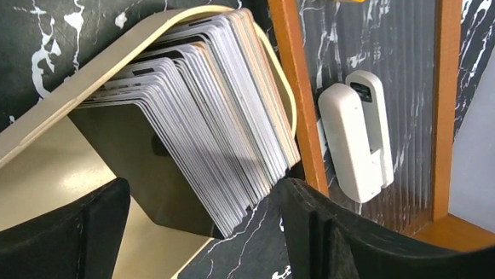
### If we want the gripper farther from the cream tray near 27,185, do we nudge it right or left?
right

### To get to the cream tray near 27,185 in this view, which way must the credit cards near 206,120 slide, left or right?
left

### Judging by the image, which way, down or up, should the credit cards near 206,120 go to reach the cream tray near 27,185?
down

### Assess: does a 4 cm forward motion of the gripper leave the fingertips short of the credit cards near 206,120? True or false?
false

